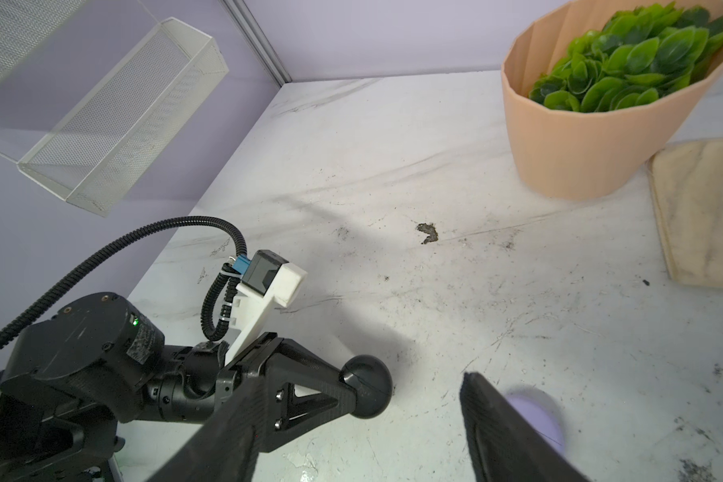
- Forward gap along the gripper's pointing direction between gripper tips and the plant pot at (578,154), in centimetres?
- 15.6cm
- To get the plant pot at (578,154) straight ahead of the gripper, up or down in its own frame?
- up
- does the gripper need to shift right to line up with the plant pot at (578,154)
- yes
